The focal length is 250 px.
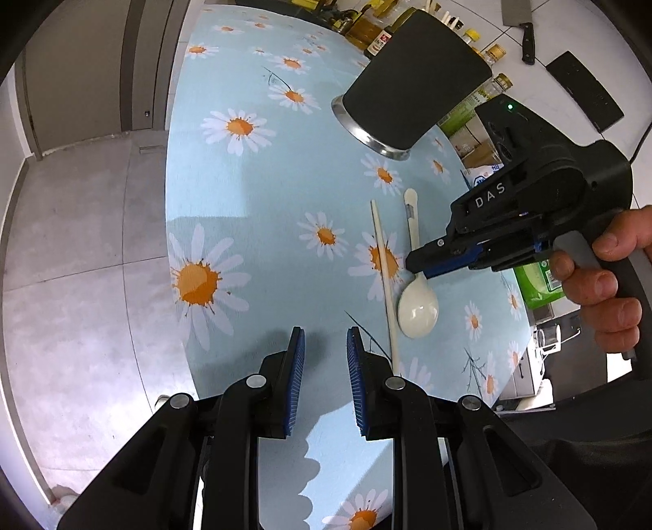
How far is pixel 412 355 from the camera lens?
17.3 centimetres

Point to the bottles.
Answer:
(494, 53)

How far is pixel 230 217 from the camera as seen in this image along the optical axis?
14.2cm

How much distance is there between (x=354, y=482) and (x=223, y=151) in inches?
9.41

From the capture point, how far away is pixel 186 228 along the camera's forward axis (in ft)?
0.412

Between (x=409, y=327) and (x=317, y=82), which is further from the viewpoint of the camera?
(x=317, y=82)

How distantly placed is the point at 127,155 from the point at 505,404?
3.038m

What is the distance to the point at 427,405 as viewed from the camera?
0.066 meters

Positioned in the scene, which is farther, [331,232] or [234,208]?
[331,232]

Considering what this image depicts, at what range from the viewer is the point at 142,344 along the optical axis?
0.724 metres

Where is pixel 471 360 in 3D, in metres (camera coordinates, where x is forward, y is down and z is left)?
(0.209, 0.087, -0.142)

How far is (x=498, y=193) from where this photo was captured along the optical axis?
0.346 ft

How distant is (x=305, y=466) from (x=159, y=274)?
987 millimetres

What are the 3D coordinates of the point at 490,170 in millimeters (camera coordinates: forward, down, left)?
(342, -176, -281)

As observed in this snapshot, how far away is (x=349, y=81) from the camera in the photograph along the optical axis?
0.316 m

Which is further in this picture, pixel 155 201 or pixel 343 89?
pixel 155 201

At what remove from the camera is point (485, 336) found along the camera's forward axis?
0.237 metres

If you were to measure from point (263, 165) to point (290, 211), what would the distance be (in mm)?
43
